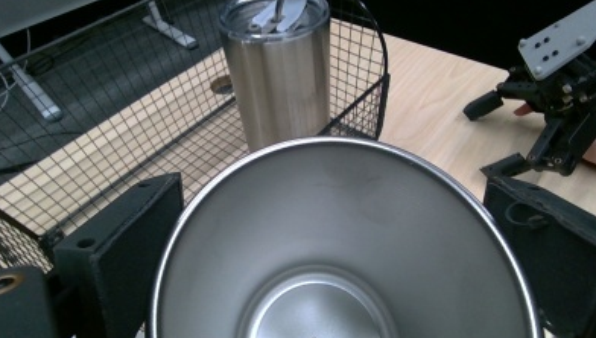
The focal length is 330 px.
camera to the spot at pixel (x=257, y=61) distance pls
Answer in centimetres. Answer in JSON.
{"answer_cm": 24.0}

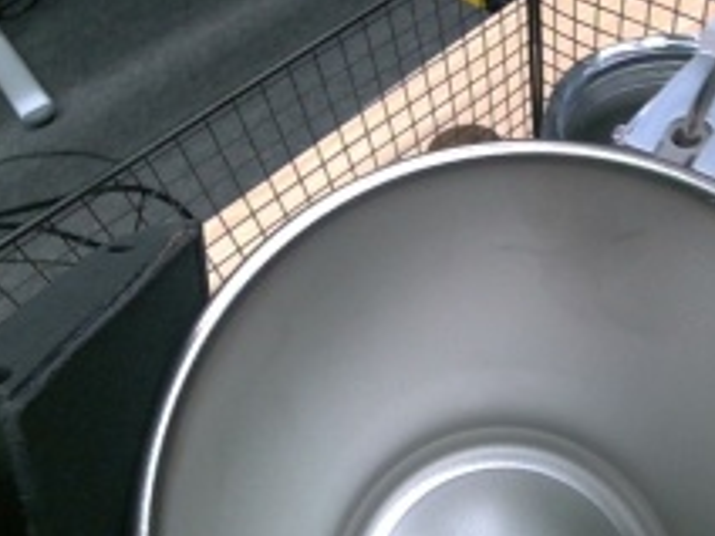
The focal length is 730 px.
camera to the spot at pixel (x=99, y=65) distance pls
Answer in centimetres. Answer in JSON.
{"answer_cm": 171.1}

